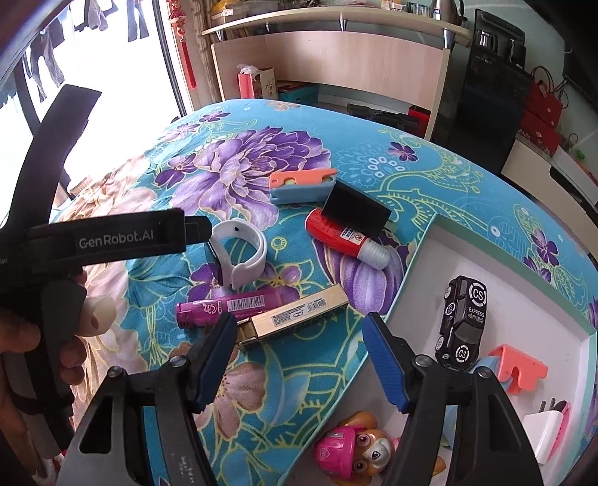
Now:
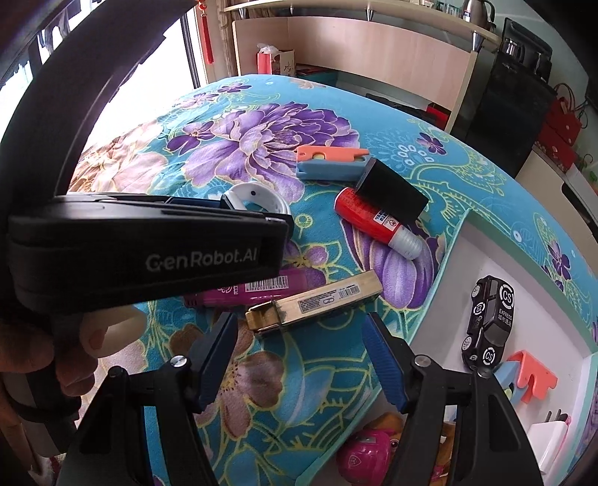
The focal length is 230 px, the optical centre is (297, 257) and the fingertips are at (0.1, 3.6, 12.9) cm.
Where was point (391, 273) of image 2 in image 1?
[361, 284]
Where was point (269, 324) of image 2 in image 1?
[248, 337]
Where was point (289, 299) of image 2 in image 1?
[264, 315]
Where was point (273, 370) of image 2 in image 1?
[256, 377]
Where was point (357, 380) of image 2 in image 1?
[332, 383]
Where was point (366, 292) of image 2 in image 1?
[332, 304]
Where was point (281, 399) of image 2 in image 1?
[265, 402]
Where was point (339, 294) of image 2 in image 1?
[307, 308]
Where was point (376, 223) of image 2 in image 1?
[343, 239]
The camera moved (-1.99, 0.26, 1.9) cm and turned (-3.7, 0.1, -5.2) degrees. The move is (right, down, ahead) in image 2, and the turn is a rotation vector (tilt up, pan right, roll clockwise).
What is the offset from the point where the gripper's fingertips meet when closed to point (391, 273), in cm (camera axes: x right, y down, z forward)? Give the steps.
Match in image 1: (361, 284)
Lens distortion: too large to triangulate
Estimated depth ≈ 15.6 cm
Right of the camera ≈ 6.8 cm
Down from the camera ≈ 1.2 cm
From the fingertips = (right, down, depth) − fingertips = (6.8, 1.2, 15.6) − (0.1, 3.6, 12.9) = (6.7, -2.4, 2.7) cm
Would the fingertips close on that exact spot? no
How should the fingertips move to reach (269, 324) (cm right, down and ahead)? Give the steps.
Match in image 1: (248, 337)
Lens distortion: too large to triangulate
Estimated depth ≈ 11.8 cm
Right of the camera ≈ -1.5 cm
Down from the camera ≈ 3.6 cm
From the fingertips = (right, down, depth) − fingertips = (-1.5, 3.6, 11.8) − (0.1, 3.6, 12.9) = (-1.6, 0.0, -1.1) cm
Would the fingertips close on that exact spot? yes
